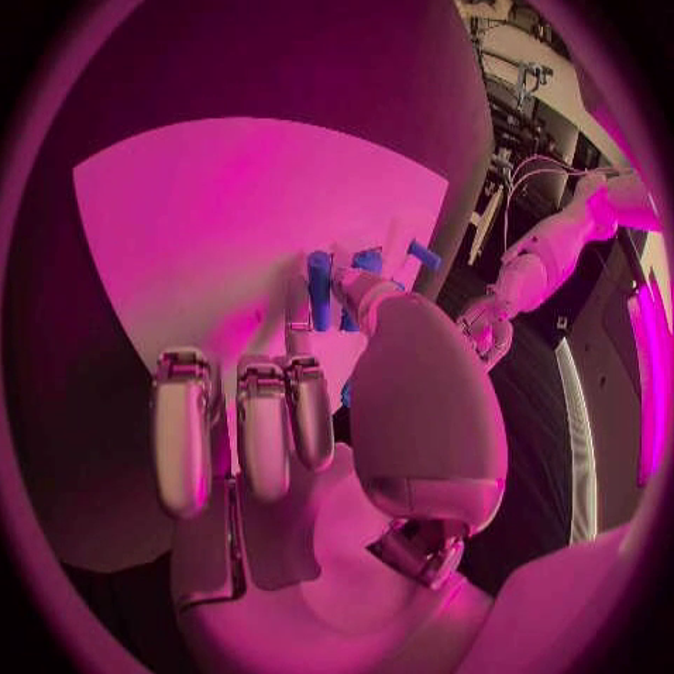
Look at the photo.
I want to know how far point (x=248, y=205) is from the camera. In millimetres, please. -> 85 millimetres from the camera.
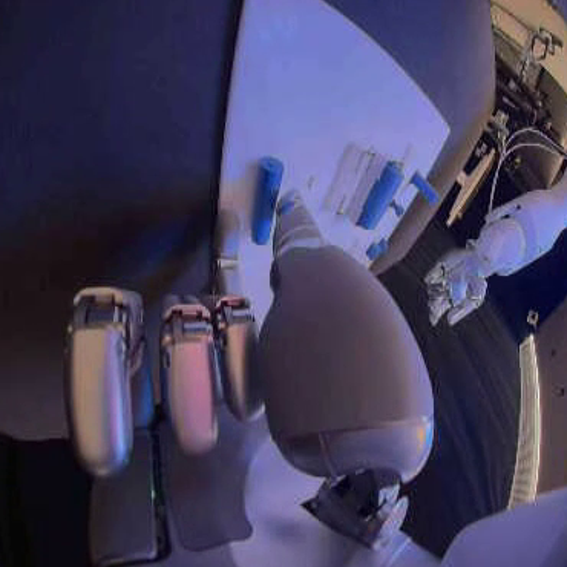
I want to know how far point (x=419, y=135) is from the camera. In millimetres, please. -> 211 millimetres from the camera.
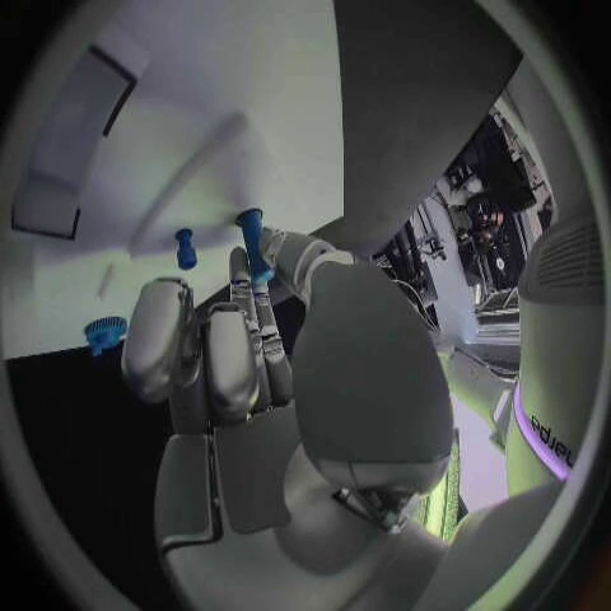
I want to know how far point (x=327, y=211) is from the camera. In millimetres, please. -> 188 millimetres from the camera.
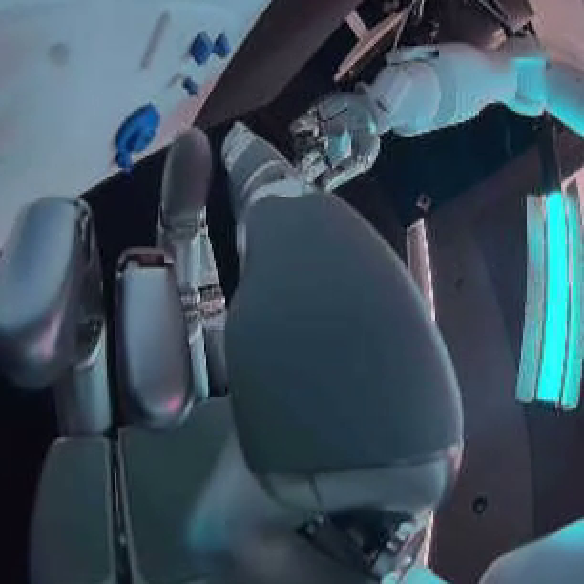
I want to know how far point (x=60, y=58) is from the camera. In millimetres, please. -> 87 millimetres from the camera.
